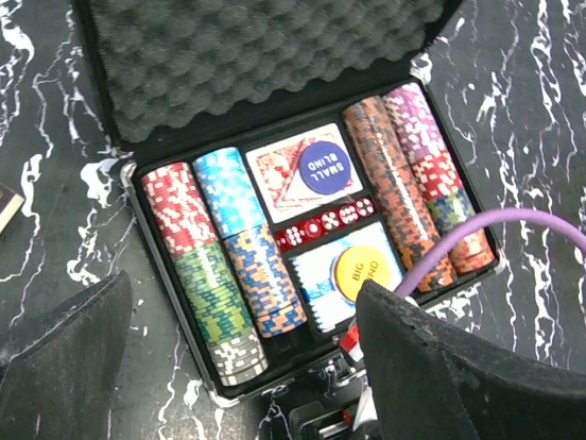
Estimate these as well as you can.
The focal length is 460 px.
Distance of the spot at pixel (193, 259) from the lens? Answer: around 341 millimeters
So how far away from us is the spot at pixel (93, 55) in this picture? Answer: around 249 millimeters
Which lies at the greater depth: the spot at pixel (483, 26) or the spot at pixel (46, 247)? Answer: the spot at pixel (483, 26)
